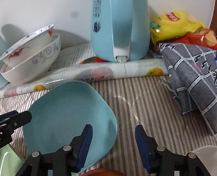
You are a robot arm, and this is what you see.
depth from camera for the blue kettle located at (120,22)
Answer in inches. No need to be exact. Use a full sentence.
From the lens, the blue kettle located at (120,22) is about 5 in away.

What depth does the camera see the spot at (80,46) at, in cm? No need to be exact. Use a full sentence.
The spot at (80,46) has a depth from the camera of 33 cm.

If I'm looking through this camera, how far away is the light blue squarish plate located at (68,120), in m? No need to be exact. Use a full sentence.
In camera coordinates, the light blue squarish plate located at (68,120) has a depth of 0.16 m.

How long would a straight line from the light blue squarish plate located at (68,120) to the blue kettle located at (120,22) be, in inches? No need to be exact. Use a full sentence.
The actual distance between the light blue squarish plate located at (68,120) and the blue kettle located at (120,22) is close to 6 in.

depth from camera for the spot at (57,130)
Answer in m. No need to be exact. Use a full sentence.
Looking through the camera, the spot at (57,130) is about 0.15 m away.

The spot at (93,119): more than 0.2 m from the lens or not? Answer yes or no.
No

